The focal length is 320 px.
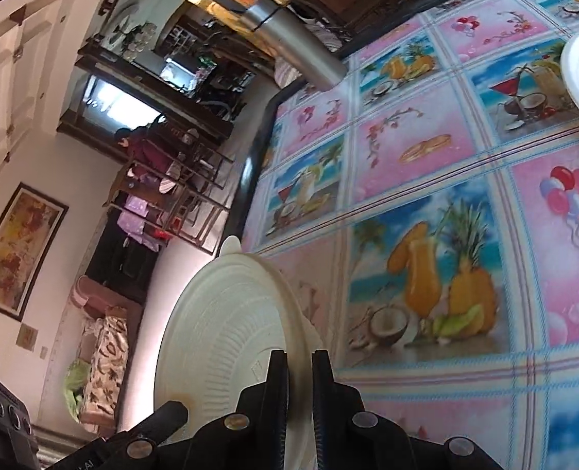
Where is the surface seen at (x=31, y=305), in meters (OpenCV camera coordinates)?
(-3.589, 0.817, 3.240)

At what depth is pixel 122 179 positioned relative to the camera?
6.723 feet

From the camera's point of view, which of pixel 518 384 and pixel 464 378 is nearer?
pixel 518 384

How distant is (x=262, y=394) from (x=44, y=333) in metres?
4.769

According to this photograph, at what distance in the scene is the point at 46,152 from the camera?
156.55 inches

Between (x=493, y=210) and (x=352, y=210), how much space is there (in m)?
0.133

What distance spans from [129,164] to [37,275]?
2.929 metres

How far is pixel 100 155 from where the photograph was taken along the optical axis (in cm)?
466.3

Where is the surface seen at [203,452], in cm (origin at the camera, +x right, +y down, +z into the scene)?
(-2.1, 5.0, 5.9)

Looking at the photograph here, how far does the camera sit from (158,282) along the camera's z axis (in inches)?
138.12

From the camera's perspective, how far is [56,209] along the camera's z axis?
391.8 centimetres

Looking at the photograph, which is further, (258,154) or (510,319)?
(258,154)

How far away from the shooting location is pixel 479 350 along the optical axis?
0.475ft

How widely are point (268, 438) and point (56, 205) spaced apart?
5.304m

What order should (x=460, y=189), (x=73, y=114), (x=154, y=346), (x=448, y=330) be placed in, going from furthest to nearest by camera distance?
(x=73, y=114)
(x=154, y=346)
(x=460, y=189)
(x=448, y=330)

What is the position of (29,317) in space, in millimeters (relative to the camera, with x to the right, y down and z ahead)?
(-3594, 973, 3152)

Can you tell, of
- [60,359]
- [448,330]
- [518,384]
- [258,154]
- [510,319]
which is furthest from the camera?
[60,359]

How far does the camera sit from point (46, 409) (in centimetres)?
281.3

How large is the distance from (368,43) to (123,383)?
12.767 ft

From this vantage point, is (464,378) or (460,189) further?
(460,189)

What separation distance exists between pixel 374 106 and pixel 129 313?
3.794 m

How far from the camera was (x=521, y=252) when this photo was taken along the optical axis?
0.495 feet

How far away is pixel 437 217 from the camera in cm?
21.2
